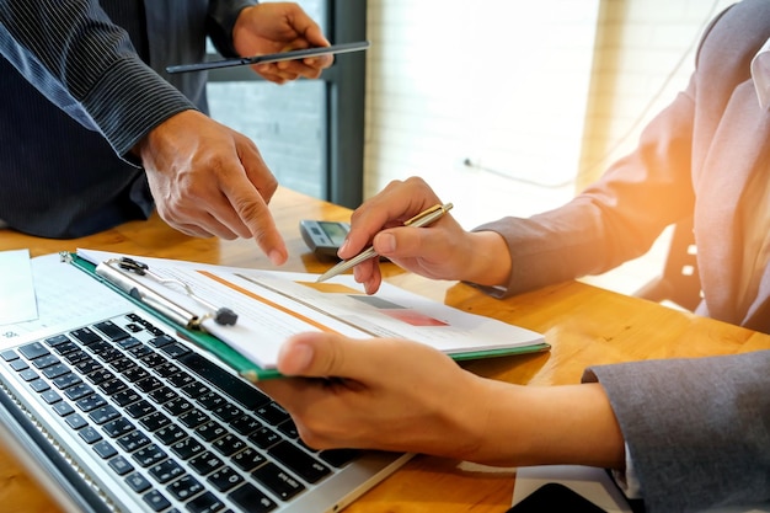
Operator: Looking at this photo, what's the depth of the black tablet, in inches?
Robot: 33.3
Operator: What distance separates the clipboard at x=407, y=319 from the black tablet at x=272, y=58, in inches?
Robot: 13.6
Operator: is the camera less than 8.9 in away from point x=535, y=422
(Y/N)
Robot: N
Operator: Work out whether the clipboard metal clip at x=156, y=299 or the clipboard at x=407, y=319 is the more distant one.
Robot: clipboard
Operator: Depth reading at the document with graph at x=309, y=309, in inches?
Robot: 23.3
